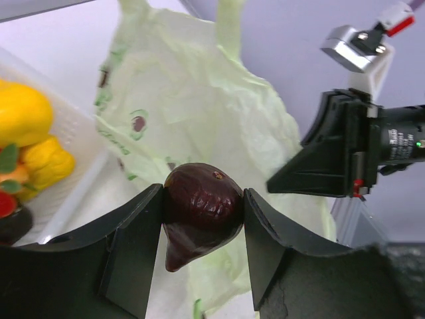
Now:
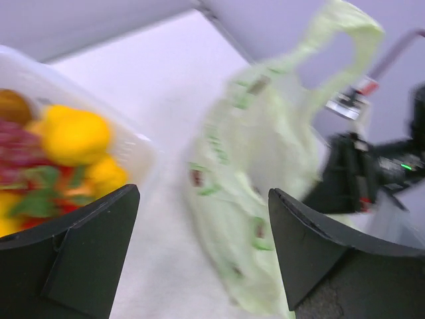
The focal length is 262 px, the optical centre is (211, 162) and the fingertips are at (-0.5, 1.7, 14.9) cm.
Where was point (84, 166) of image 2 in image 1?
[20, 148]
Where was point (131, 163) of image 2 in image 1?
[75, 146]
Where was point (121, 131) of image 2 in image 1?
[63, 108]
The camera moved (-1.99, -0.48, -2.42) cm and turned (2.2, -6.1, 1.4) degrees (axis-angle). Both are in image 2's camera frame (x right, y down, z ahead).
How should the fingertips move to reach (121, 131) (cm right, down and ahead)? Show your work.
Match in image 1: (63, 108)
Lens distortion: small
Corrected for the turn = (63, 108) rotated by (-2.2, 6.1, -1.4) degrees = (98, 124)
Shift in x = 98 - 121 = -23 px
Pixels from centre = 98 - 211 = -113 px
Depth = (focal length · move right - pixels from centre · move ahead) / shift = (262 · (-1.99) - (-113) · (-2.42)) / (-23) = (-521.38 - 273.46) / (-23) = -794.84 / (-23) = 34.6 cm
Right of the camera = (x - centre x) · depth / focal length = (121 - 211) · 34.6 / 262 = -11.9 cm
Down from the camera = (y - centre y) · depth / focal length = (131 - 162) · 34.6 / 262 = -4.1 cm
From the fingertips = (right, down, depth) - fingertips = (-11.9, -4.1, 34.6) - (-0.5, 1.7, 14.9) = (-11.4, -5.8, 19.7) cm
If I closed now, would that point be between the fingertips? no
